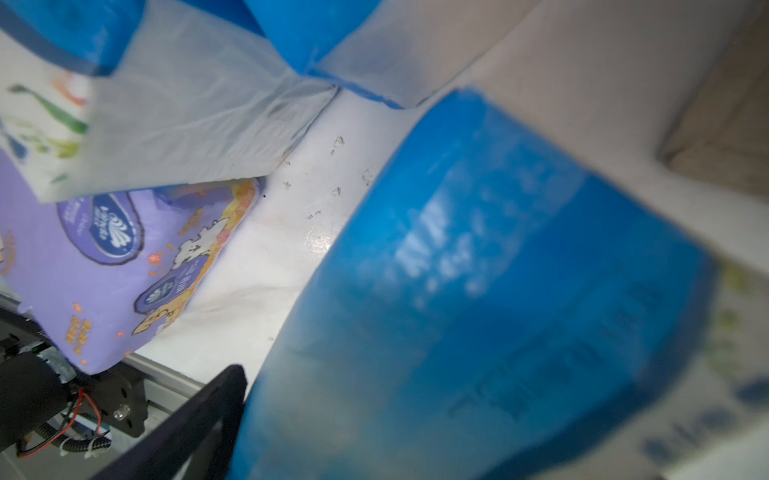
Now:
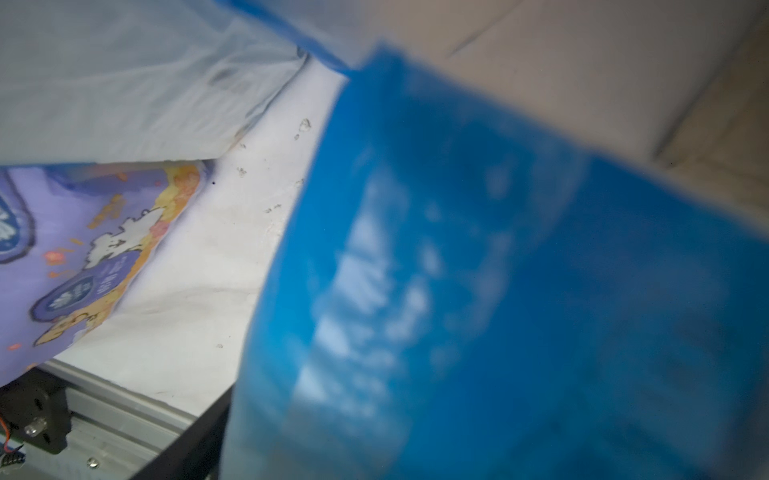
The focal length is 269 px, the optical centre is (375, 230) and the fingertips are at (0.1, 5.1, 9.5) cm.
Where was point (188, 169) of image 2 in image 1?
[247, 185]
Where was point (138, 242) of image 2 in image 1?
[208, 248]
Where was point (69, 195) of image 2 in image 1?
[169, 209]
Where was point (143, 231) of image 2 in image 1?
[212, 238]
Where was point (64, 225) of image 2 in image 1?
[163, 233]
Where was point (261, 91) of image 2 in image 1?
[304, 117]
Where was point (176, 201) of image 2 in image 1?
[236, 212]
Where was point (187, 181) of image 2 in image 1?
[246, 195]
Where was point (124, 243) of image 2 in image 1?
[199, 248]
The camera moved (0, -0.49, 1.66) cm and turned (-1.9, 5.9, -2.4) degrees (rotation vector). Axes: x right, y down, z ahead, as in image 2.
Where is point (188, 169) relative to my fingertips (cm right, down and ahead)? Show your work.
Same point in image 1: (247, 185)
Lens distortion: small
Corrected for the turn = (247, 185) rotated by (1.9, -5.9, 2.4) degrees = (213, 167)
Disparity in x = 213 - 188 = 25 px
Pixels from centre = 213 - 375 = -162 px
Depth = (focal length * move right - pixels from centre * move ahead) / disparity = (269 * 0 - (-162) * 1.66) / 25 = (0 - (-268.92)) / 25 = 268.92 / 25 = 10.8 cm
Right of the camera = (x - centre x) * depth / focal length = (188 - 375) * 10.8 / 269 = -7.5 cm
Down from the camera = (y - centre y) * depth / focal length = (169 - 230) * 10.8 / 269 = -2.4 cm
Offset = (right, down, depth) - fingertips = (-7.5, -2.4, 10.8) - (0.1, 5.1, 9.5) = (-7.6, -7.5, 1.3) cm
Between the fingers? no
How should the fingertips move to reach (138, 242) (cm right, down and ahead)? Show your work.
Same point in image 1: (208, 248)
Lens distortion: small
Corrected for the turn = (208, 248) rotated by (1.9, -5.9, 2.4) degrees = (167, 232)
Disparity in x = 167 - 138 = 29 px
Pixels from centre = 167 - 375 = -208 px
Depth = (focal length * move right - pixels from centre * move ahead) / disparity = (269 * 0 - (-208) * 1.66) / 29 = (0 - (-345.28)) / 29 = 345.28 / 29 = 11.9 cm
Right of the camera = (x - centre x) * depth / focal length = (138 - 375) * 11.9 / 269 = -10.5 cm
Down from the camera = (y - centre y) * depth / focal length = (242 - 230) * 11.9 / 269 = 0.5 cm
Offset = (right, down, depth) - fingertips = (-10.5, 0.5, 11.9) - (0.1, 5.1, 9.5) = (-10.6, -4.6, 2.4) cm
Between the fingers? no
